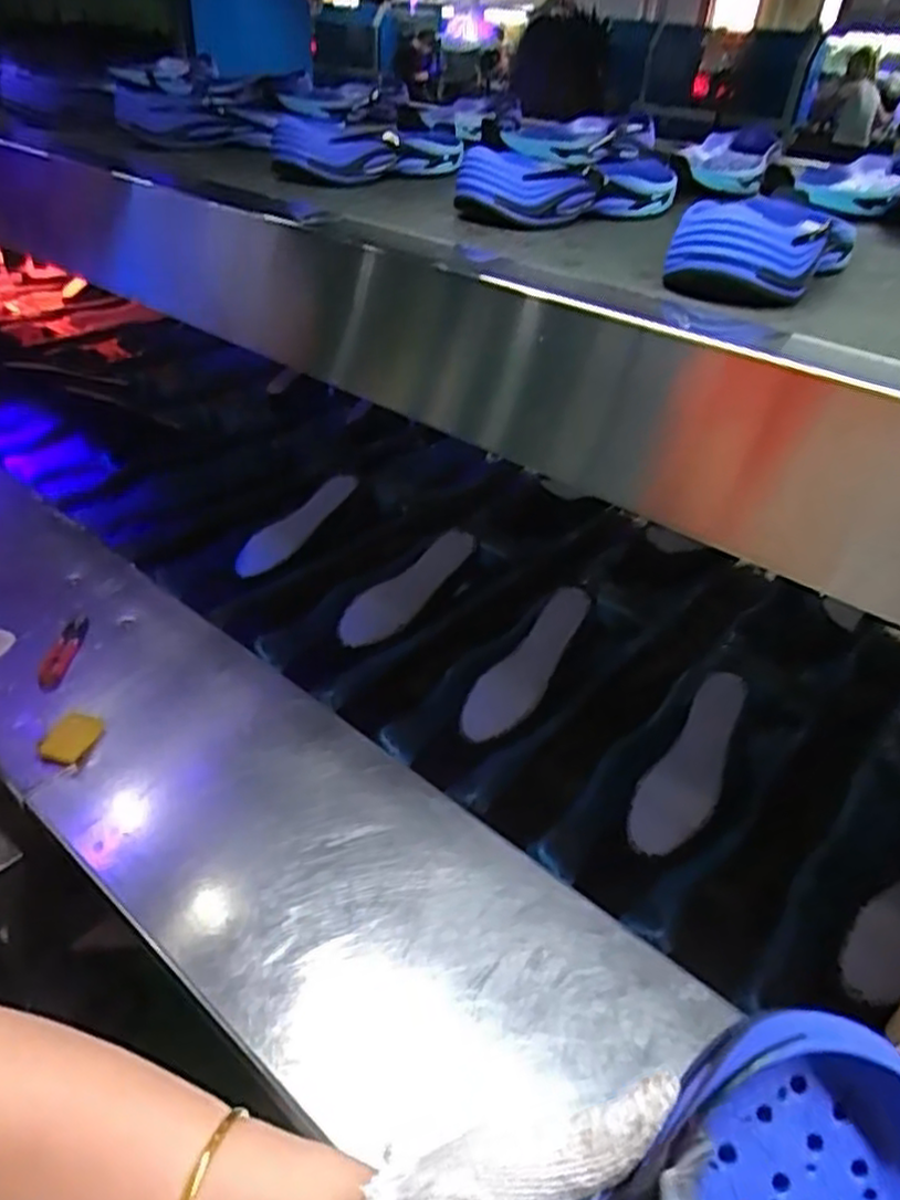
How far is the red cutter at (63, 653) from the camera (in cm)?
74.6
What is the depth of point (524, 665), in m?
0.775
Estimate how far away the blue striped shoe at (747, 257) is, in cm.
42.6
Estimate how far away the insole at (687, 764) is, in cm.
70.3
